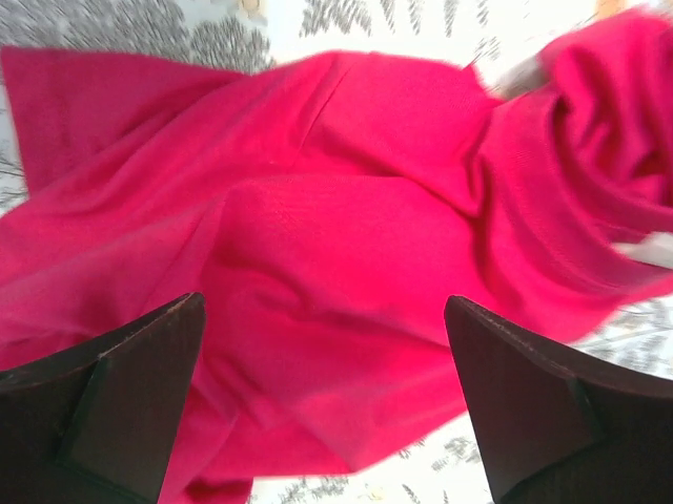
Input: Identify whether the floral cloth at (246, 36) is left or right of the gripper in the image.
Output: left
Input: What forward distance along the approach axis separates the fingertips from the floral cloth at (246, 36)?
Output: 0.132m
